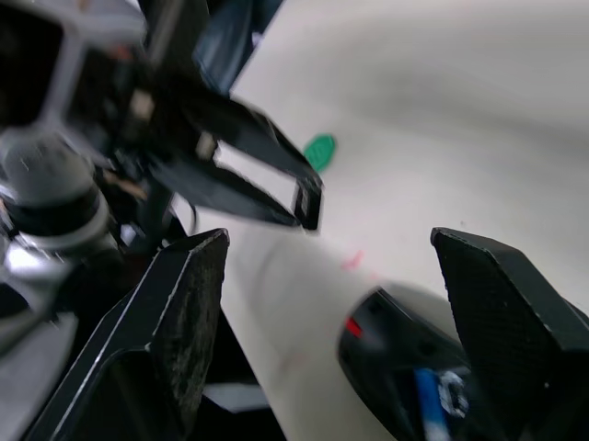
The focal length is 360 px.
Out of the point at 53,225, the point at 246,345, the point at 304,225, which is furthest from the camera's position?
the point at 246,345

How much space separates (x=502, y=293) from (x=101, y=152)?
134 mm

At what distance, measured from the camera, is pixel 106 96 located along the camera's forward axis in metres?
0.13

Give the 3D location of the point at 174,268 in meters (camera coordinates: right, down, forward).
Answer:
(-0.023, 0.010, 0.069)

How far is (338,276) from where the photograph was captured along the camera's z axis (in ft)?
0.92

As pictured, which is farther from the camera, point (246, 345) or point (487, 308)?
point (246, 345)

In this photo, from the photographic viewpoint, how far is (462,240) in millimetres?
87

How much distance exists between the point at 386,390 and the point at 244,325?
18.2cm

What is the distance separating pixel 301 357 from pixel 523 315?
232 mm

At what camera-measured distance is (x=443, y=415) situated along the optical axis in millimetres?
161

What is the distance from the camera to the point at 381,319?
0.679ft

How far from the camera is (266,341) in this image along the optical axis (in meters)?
0.31

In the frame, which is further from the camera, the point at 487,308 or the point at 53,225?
the point at 53,225

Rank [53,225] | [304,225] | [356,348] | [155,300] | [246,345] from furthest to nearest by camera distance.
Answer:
[246,345] → [53,225] → [356,348] → [304,225] → [155,300]

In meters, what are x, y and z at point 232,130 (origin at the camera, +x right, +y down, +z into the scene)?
(-0.024, -0.033, 0.140)

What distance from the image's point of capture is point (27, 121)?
0.440ft

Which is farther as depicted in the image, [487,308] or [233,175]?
[233,175]

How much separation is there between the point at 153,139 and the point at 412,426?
175 mm

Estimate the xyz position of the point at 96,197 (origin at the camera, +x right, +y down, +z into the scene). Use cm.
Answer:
(-15.8, -1.3, 28.2)

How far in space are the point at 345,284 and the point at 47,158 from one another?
0.726 ft

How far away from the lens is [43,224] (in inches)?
10.34

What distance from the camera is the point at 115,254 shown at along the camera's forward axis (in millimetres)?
324

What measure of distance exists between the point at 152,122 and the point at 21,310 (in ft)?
0.93
